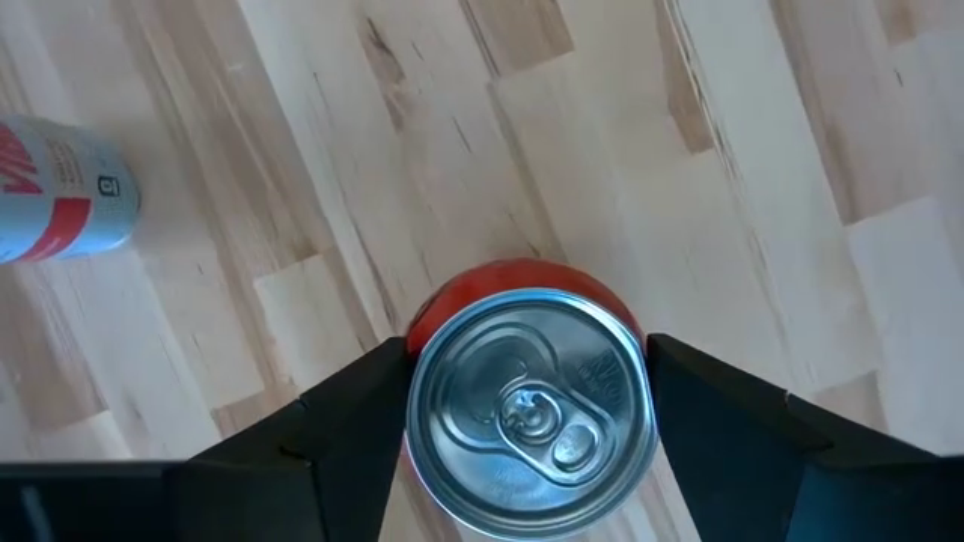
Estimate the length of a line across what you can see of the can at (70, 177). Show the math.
Physical size ≈ 5.1 cm
Endpoints: (70, 127), (70, 256)
Size in pixels = 256 - 127 = 129 px
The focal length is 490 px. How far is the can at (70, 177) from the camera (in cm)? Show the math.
Distance from the camera = focal length * physical size / size in pixels = 490 * 5.1 / 129 = 19.4 cm
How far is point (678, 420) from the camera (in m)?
0.091
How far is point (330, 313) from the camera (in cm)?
22.6
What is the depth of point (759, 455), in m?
0.068
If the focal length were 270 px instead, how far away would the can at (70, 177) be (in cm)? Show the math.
Distance from the camera = focal length * physical size / size in pixels = 270 * 5.1 / 129 = 10.7 cm
